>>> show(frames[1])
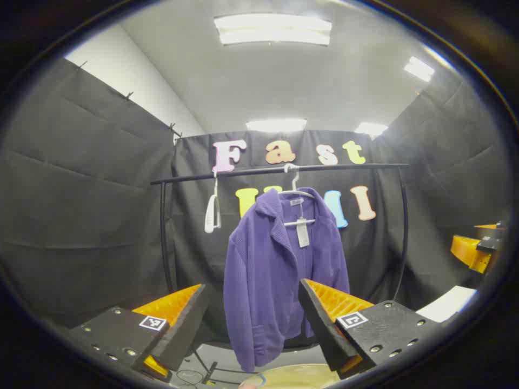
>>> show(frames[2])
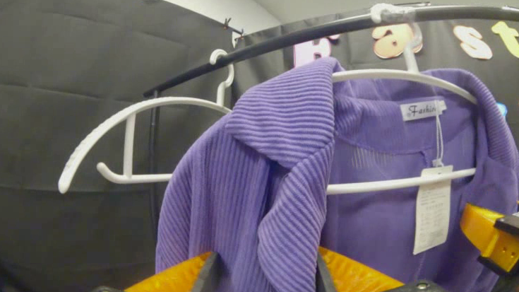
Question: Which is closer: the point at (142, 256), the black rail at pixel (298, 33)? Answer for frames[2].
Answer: The black rail at pixel (298, 33).

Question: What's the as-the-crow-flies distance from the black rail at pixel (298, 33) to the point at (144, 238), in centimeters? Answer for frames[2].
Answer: Around 99 cm.

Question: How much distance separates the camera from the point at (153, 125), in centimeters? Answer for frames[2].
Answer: Around 44 cm.

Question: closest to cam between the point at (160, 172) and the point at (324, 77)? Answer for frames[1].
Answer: The point at (160, 172).

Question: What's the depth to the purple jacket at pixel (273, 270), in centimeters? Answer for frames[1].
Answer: Around 38 cm.

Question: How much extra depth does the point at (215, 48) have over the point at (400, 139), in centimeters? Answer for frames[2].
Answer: Around 108 cm.

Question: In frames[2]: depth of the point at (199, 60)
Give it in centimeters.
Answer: Around 114 cm.

